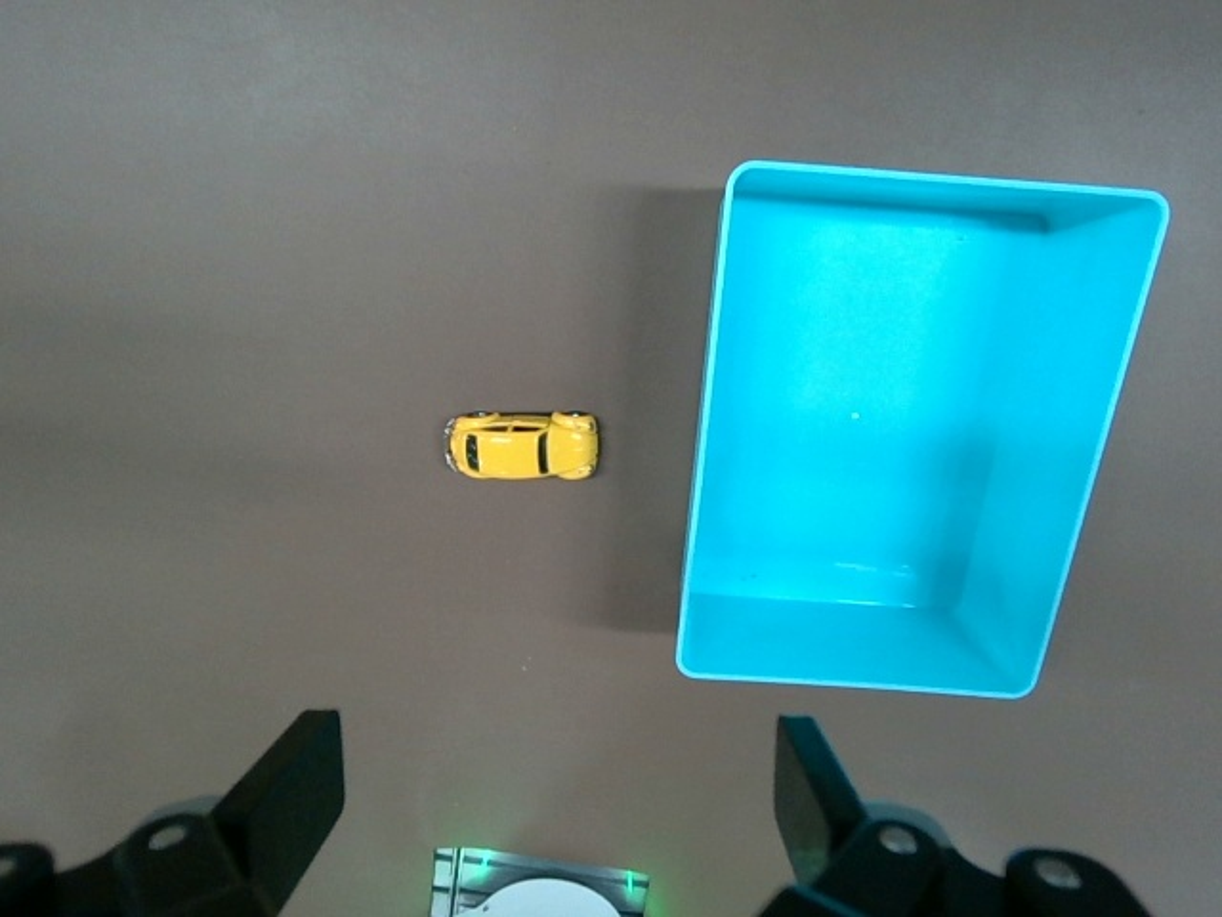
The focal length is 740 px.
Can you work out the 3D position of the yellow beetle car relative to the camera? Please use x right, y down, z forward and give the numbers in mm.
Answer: -66, -8, 513
